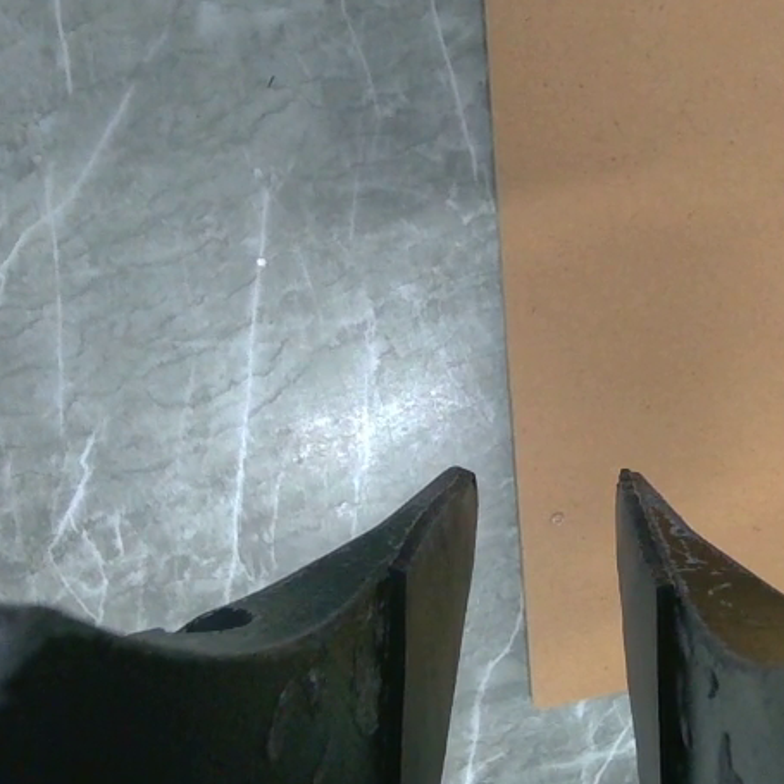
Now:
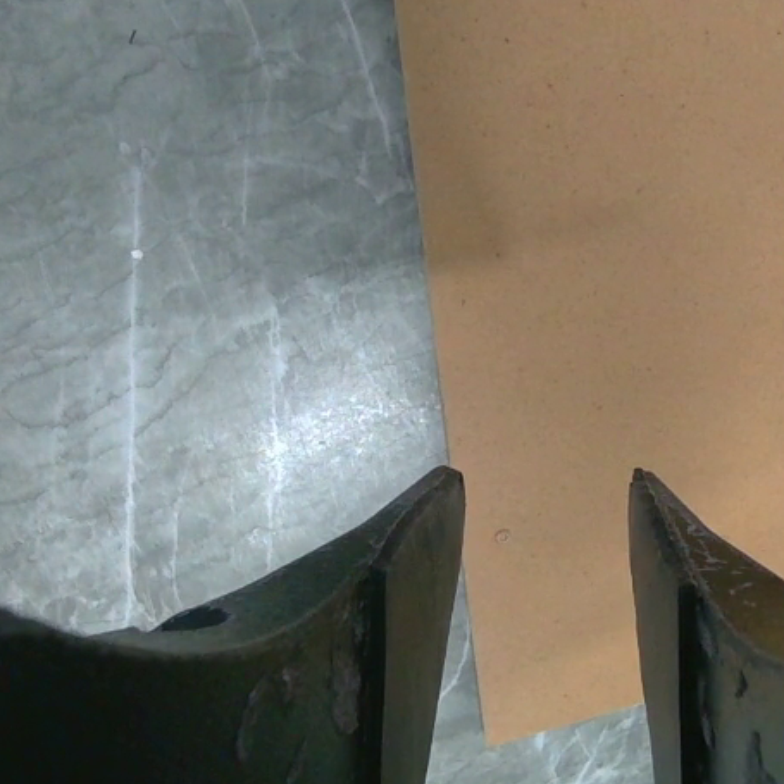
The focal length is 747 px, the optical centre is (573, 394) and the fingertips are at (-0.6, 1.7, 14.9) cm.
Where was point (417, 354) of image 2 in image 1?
[490, 354]
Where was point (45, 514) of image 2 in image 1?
[171, 481]
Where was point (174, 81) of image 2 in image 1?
[302, 118]
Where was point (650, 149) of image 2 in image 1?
[701, 179]
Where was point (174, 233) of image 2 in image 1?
[293, 245]
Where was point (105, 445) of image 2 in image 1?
[224, 424]
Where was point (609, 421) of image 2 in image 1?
[655, 419]
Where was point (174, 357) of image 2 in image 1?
[286, 350]
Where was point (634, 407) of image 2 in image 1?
[679, 407]
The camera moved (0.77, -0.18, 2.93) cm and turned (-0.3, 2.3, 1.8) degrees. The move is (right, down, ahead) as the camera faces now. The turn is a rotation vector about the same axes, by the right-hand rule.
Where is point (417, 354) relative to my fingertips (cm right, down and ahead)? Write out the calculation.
Match in image 1: (490, 354)
Lens distortion: small
With the camera's turn undone = (490, 354) rotated by (0.3, -2.3, -1.8) degrees = (458, 353)
Parallax in x = 458 - 417 = 41 px
Pixels from centre = 458 - 573 = -115 px
Depth = (focal length * move right - pixels from centre * move ahead) / parallax = (747 * 0.77 - (-115) * 2.93) / 41 = (575.19 - (-336.95)) / 41 = 912.14 / 41 = 22.2 cm
Right of the camera = (x - centre x) * depth / focal length = (417 - 573) * 22.2 / 747 = -4.6 cm
Down from the camera = (y - centre y) * depth / focal length = (354 - 394) * 22.2 / 747 = -1.2 cm
From the fingertips = (right, down, depth) - fingertips = (-4.6, -1.2, 22.2) - (-0.6, 1.7, 14.9) = (-4.0, -2.9, 7.3) cm
Would closing now pinch that exact spot? no
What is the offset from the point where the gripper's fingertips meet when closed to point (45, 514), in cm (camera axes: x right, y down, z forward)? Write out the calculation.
Match in image 1: (171, 481)
Lens distortion: small
With the camera's turn undone = (171, 481) rotated by (0.3, -2.3, -1.8) degrees = (135, 492)
Parallax in x = 135 - 45 = 90 px
Pixels from centre = 135 - 573 = -438 px
Depth = (focal length * move right - pixels from centre * move ahead) / parallax = (747 * 0.77 - (-438) * 2.93) / 90 = (575.19 - (-1283.34)) / 90 = 1858.53 / 90 = 20.7 cm
Right of the camera ~ -14.9 cm
Down from the camera ~ 3.4 cm
From the fingertips = (right, down, depth) - fingertips = (-14.9, 3.4, 20.7) - (-0.6, 1.7, 14.9) = (-14.3, 1.7, 5.8) cm
Would closing now pinch that exact spot? no
